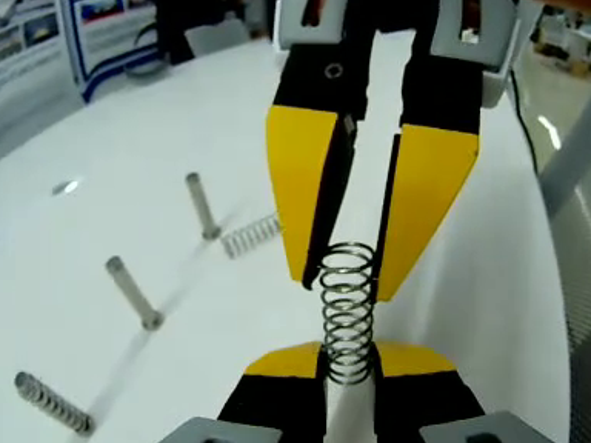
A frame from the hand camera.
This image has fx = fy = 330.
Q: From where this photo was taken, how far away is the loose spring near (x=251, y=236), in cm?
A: 25.9 centimetres
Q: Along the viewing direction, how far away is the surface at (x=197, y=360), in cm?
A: 18.2 centimetres
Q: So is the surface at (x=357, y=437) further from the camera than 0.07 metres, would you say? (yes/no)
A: yes
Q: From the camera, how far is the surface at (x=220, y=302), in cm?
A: 21.8 centimetres
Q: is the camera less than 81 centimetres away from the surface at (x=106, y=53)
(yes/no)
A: no
